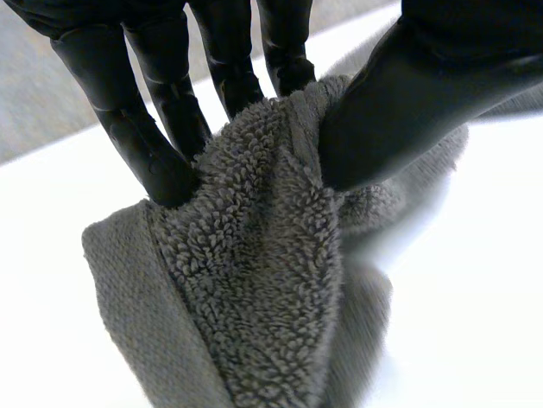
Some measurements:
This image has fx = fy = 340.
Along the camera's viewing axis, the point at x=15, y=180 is 52 cm out.
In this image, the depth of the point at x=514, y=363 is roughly 22 cm.
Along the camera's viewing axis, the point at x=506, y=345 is 23 cm out.
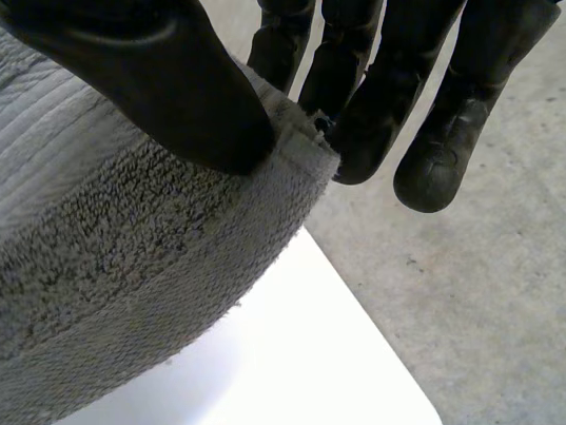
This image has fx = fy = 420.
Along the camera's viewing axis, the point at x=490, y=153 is 52 cm out.
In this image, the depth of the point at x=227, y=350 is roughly 43 cm.
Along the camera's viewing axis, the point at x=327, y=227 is 65 cm out.
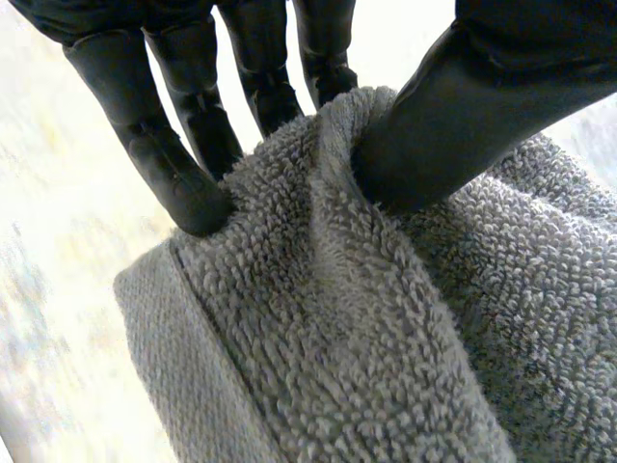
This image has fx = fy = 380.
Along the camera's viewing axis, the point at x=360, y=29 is 71 cm out.
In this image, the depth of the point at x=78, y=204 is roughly 59 cm.
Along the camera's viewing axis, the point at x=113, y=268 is 60 cm out.
